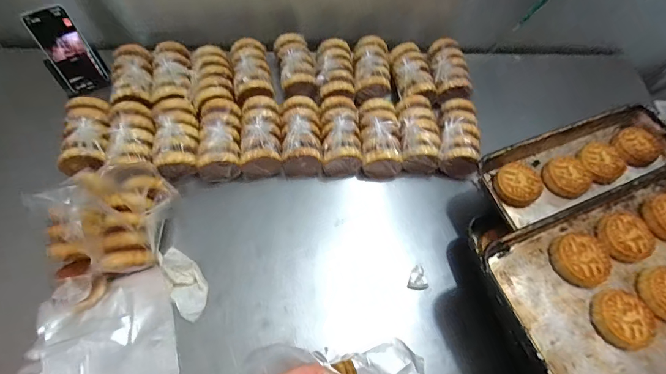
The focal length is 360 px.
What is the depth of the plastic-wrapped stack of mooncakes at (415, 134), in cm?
73.6
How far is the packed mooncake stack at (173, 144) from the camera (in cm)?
69.5
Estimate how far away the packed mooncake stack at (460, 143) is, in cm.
74.1
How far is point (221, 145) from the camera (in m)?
0.660
